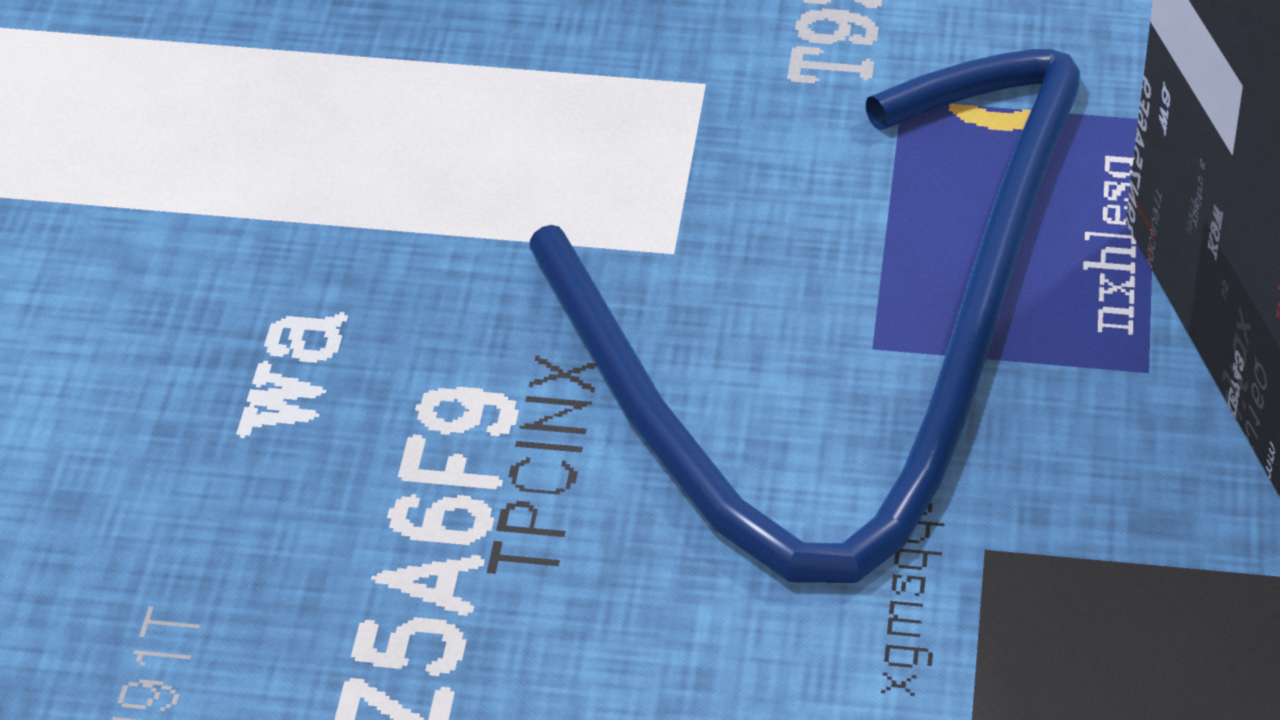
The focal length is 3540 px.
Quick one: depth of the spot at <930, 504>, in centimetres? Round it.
About 54 cm.

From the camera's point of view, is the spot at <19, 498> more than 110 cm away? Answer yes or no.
No.

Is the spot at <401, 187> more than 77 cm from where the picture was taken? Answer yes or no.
No.

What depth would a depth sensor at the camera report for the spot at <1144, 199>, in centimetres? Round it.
About 58 cm.

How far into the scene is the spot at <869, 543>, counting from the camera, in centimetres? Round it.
About 52 cm.

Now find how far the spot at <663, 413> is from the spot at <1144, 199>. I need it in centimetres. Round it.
About 9 cm.

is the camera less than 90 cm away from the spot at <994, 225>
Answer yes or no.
Yes.

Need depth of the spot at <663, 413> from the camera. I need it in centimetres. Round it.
About 54 cm.

